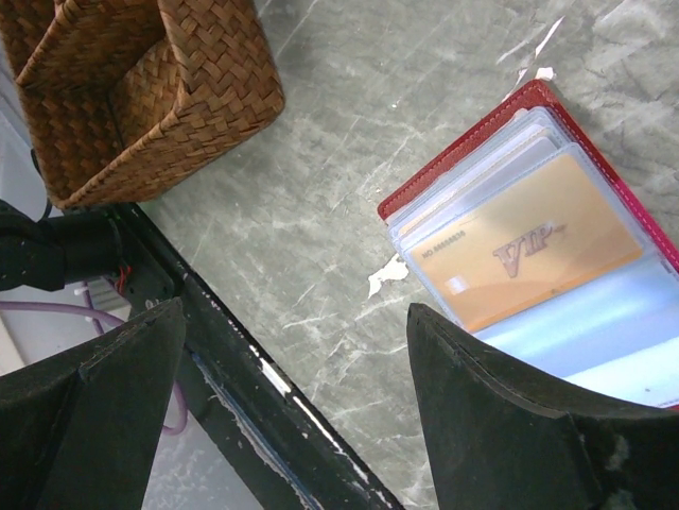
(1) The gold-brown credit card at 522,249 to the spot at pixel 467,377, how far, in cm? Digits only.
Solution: 13.8
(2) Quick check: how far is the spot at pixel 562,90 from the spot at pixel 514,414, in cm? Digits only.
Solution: 18.4
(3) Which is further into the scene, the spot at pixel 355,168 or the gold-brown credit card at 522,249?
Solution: spot at pixel 355,168
